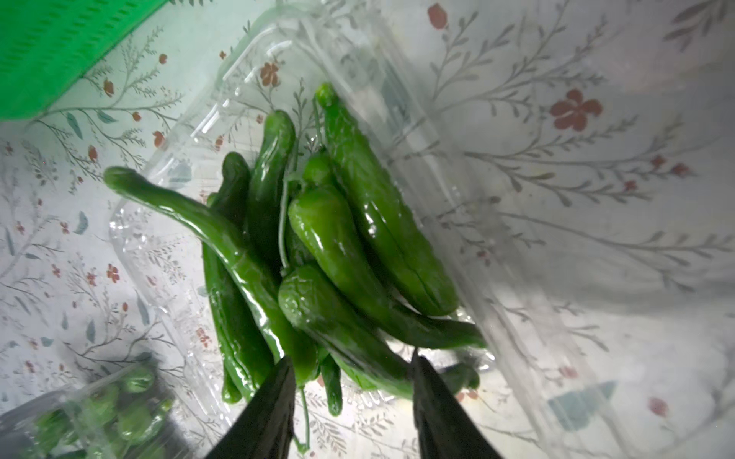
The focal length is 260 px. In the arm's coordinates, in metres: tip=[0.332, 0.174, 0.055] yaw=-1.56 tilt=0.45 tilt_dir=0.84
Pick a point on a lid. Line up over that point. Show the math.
Lid: at (517, 222)
Where the gripper would land: (387, 309)
Gap right in the picture ≈ 0.057 m
Gap up in the picture ≈ 0.049 m
Picture right, in the arm's axes = (cos(yaw), sin(yaw)) = (cos(-1.56), sin(-1.56)) = (0.011, -1.000)
Picture up, in the arm's axes = (-sin(yaw), cos(yaw)) = (1.000, 0.011)
Move = gap right × picture right + gap up × picture up = 0.057 × (0.011, -1.000) + 0.049 × (1.000, 0.011) = (0.050, -0.056) m
Target = tip + move = (0.332, 0.174) + (0.050, -0.056) = (0.382, 0.118) m
Length of the move = √(0.050² + (-0.056)²) = 0.075 m
Lined up already (within 0.02 m)? 0.075 ≥ 0.02, so no
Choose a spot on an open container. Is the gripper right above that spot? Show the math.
Open container: at (159, 254)
Where the gripper would land: (387, 309)
Gap right in the picture ≈ -0.178 m
Gap up in the picture ≈ 0.011 m
Picture right, in the arm's axes = (cos(yaw), sin(yaw)) = (cos(-1.56), sin(-1.56)) = (0.011, -1.000)
Picture up, in the arm's axes = (-sin(yaw), cos(yaw)) = (1.000, 0.011)
Move = gap right × picture right + gap up × picture up = -0.178 × (0.011, -1.000) + 0.011 × (1.000, 0.011) = (0.009, 0.178) m
Target = tip + move = (0.332, 0.174) + (0.009, 0.178) = (0.341, 0.352) m
Length of the move = √(0.009² + 0.178²) = 0.178 m
Lined up (within 0.02 m)? 0.178 ≥ 0.02, so no
